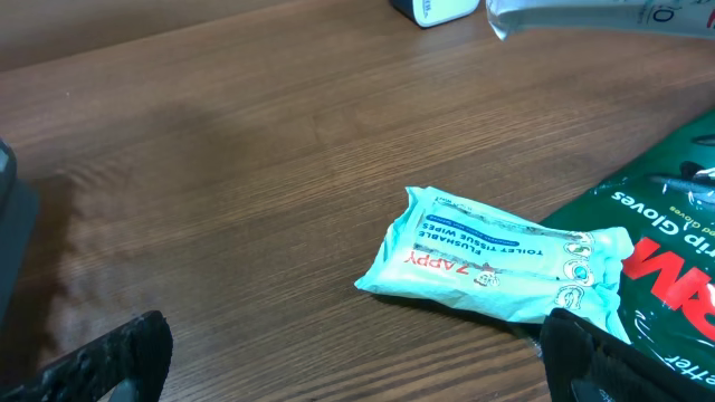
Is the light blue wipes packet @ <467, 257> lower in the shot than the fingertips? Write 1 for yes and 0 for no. 0.
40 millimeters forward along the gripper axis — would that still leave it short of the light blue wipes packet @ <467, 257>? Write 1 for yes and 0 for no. 1
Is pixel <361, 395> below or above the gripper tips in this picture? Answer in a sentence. Pixel <361, 395> appears below the gripper tips in the picture.
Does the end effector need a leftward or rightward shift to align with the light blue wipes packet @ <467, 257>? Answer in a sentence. With respect to the fingers, the light blue wipes packet @ <467, 257> is located on the right.
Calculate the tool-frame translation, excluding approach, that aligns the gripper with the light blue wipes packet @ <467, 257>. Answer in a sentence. The in-plane displacement from the gripper axis to the light blue wipes packet @ <467, 257> amounts to 55 millimeters to the right and 33 millimeters down.
